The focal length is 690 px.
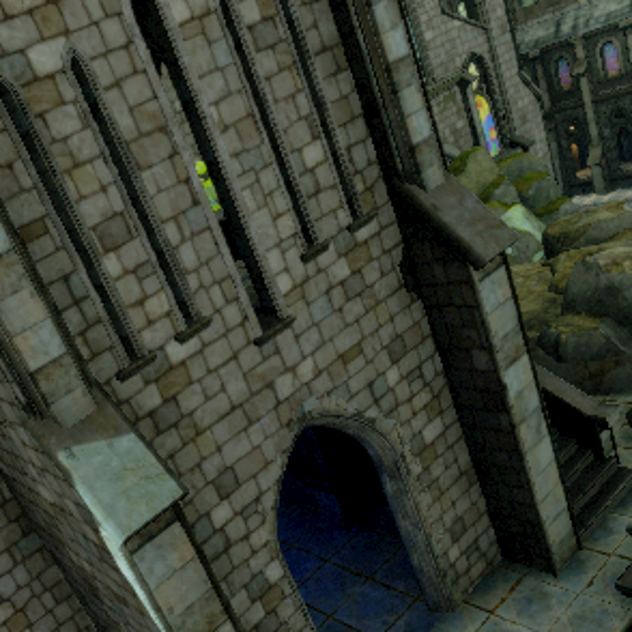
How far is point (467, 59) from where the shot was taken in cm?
3784

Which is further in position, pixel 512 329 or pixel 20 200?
pixel 512 329

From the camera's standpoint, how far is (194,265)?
8.89 meters

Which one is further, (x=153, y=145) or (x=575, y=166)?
(x=575, y=166)

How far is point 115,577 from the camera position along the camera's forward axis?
25.8 feet

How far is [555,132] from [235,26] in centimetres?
4113

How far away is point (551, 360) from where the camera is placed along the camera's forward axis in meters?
18.8

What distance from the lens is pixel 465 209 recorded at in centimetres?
1118

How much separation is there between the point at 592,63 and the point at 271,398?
41.0 metres

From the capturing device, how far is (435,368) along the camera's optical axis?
1217cm

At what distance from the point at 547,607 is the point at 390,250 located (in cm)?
665

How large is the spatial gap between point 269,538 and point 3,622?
4.62 metres

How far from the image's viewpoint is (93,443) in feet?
23.4

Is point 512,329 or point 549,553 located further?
point 549,553

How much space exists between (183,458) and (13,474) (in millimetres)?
2765

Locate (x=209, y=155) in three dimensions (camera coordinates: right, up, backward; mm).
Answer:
(-1469, 2057, -9233)

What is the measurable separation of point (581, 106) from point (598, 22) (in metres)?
4.38

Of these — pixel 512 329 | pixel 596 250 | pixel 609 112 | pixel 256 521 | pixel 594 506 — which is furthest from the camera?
pixel 609 112

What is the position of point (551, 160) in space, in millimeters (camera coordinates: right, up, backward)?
(12446, 8283, -43082)

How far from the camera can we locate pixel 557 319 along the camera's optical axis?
1919 centimetres

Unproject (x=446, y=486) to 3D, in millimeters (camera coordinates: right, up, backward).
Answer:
(2158, -3047, -12407)

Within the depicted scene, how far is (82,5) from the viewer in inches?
311

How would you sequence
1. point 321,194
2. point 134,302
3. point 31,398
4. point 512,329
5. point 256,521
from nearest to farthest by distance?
point 31,398, point 134,302, point 256,521, point 321,194, point 512,329
